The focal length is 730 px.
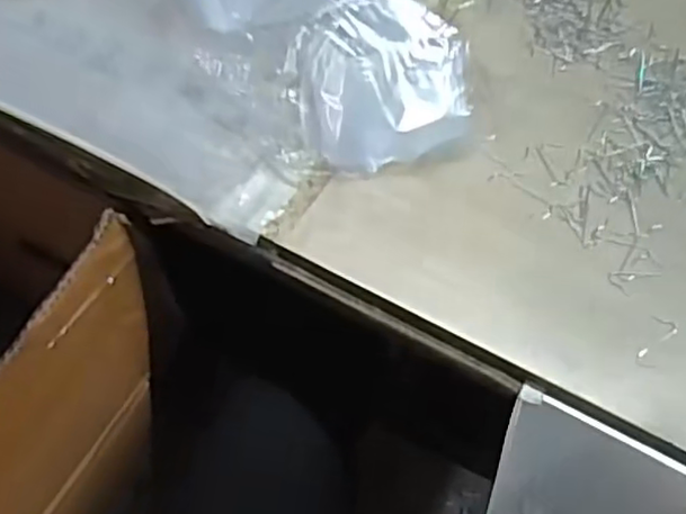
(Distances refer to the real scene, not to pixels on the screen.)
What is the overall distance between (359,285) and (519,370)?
107mm

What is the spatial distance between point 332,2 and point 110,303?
261 millimetres

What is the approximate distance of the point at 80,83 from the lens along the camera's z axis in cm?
52.0

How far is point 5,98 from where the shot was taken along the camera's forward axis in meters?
0.515

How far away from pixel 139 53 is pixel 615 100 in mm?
326

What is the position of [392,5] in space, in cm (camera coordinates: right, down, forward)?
(3.7, -17.8, 53.7)

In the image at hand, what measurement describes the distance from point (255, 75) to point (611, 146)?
24.0 centimetres

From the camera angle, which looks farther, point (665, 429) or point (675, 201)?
point (675, 201)

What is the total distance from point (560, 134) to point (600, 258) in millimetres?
97

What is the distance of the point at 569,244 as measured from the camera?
0.446 m

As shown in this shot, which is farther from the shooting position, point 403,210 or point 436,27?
point 436,27

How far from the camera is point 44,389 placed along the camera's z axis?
1.561 feet

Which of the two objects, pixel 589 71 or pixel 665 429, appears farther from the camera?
pixel 589 71

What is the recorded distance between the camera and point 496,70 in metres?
0.517

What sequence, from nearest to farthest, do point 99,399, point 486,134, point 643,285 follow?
point 643,285 → point 486,134 → point 99,399

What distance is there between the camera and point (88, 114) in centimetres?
50.5

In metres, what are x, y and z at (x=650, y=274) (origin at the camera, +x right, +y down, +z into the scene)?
(0.187, 0.011, 0.431)

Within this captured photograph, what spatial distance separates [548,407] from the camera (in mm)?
403

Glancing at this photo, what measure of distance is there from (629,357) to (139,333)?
355 mm

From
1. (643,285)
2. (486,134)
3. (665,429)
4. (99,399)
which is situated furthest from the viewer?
(99,399)

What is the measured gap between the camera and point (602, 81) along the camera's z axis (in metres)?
0.512

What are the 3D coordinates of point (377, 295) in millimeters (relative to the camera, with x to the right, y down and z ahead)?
(21, 23, 437)

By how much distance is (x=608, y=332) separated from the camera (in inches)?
16.26
